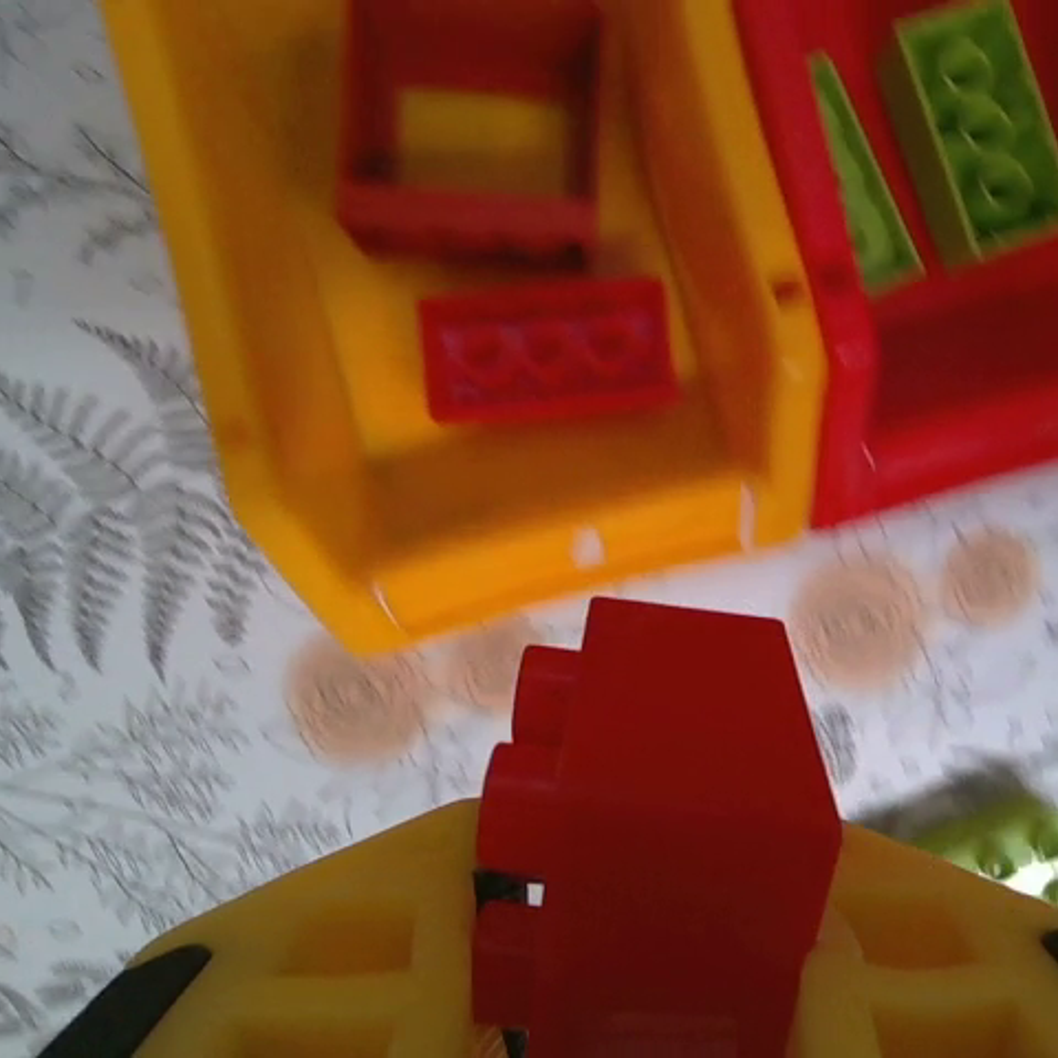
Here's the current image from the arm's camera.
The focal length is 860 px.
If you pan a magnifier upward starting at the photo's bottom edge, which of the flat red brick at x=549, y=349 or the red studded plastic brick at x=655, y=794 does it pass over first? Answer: the red studded plastic brick
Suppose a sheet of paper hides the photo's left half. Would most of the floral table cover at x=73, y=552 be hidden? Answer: yes
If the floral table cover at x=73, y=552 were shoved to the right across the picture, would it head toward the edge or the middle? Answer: the middle
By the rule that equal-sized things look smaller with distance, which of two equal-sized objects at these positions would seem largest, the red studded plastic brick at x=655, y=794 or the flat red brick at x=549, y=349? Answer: the red studded plastic brick
